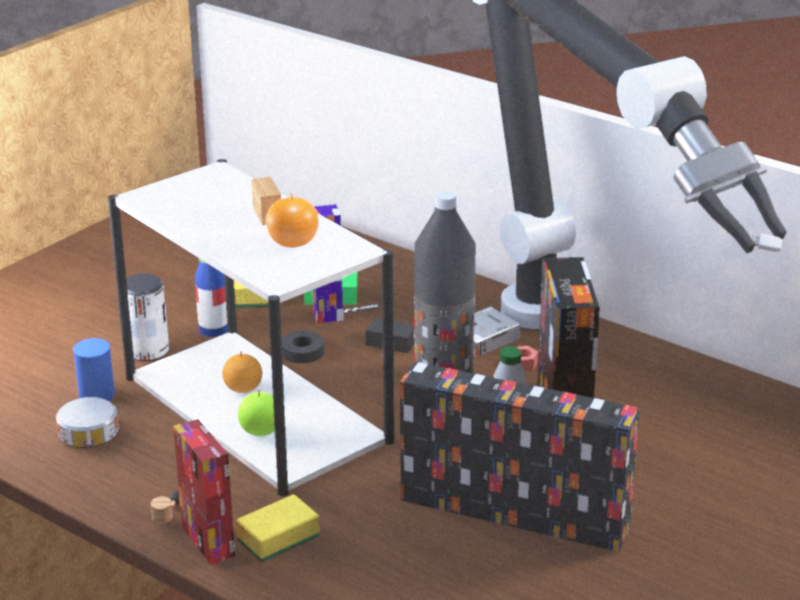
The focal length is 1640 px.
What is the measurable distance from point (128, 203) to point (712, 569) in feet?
3.081

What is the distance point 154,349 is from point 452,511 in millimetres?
590

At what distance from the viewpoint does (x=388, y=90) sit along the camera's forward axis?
9.132 feet

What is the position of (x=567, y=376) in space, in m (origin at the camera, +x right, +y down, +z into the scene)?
(0.232, 0.106, 2.276)

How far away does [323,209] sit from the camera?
253.9 centimetres

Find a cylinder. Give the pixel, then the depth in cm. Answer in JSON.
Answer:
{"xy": [94, 369], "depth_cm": 238.0}

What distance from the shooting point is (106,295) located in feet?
8.837

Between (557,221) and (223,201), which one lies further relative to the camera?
(557,221)

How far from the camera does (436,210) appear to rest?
7.572 ft

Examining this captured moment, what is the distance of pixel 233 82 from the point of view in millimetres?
3012

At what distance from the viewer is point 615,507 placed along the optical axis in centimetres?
207.1

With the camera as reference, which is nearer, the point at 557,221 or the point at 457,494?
the point at 457,494

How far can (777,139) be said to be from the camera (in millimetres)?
5411

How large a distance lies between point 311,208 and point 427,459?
0.364 m

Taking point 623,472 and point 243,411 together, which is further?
point 243,411

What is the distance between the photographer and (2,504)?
116.11 inches

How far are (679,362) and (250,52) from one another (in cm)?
98.9

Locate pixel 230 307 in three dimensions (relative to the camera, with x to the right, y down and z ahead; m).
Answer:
(-0.263, 0.012, 2.540)
